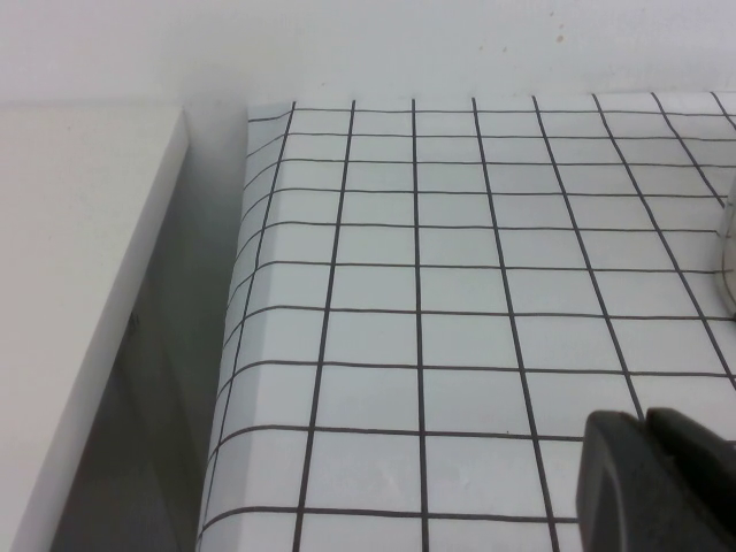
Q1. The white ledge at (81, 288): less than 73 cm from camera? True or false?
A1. True

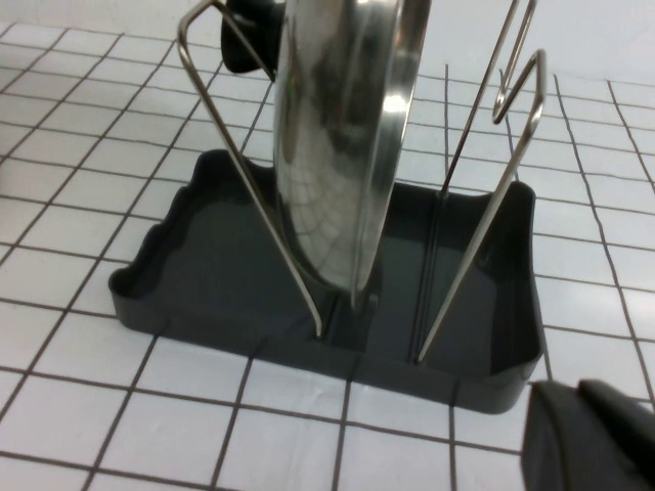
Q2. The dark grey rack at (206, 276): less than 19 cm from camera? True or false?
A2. False

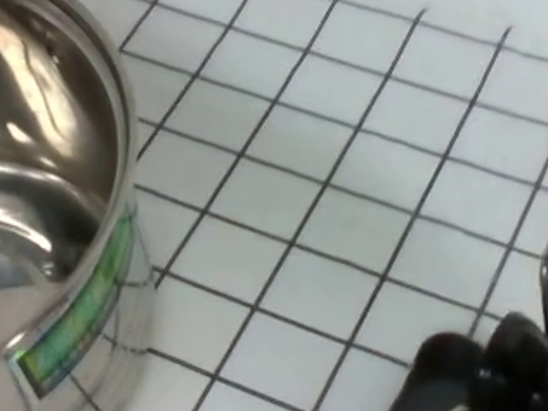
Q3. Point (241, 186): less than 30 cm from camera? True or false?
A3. False

